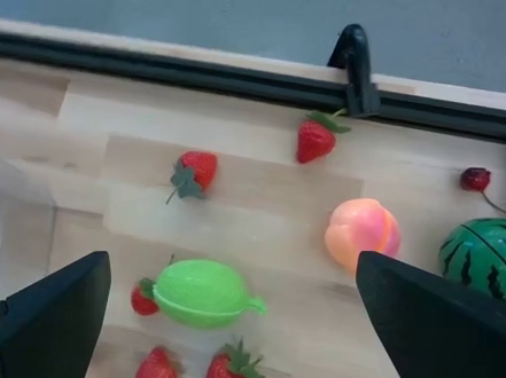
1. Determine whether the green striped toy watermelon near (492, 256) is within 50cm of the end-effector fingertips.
Yes.
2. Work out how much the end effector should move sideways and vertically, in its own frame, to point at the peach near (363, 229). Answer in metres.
The sideways and vertical offset from the gripper's axis to the peach near (363, 229) is 0.096m to the right and 0.052m down.
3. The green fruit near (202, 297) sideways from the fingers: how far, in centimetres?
1.6cm to the left, approximately.
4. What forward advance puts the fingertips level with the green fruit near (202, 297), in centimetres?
I'd say 12.8cm.
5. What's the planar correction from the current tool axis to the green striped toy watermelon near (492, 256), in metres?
The gripper should go 0.170m to the right and 0.058m down.
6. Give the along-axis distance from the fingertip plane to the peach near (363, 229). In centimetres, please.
14.2cm along the approach axis.
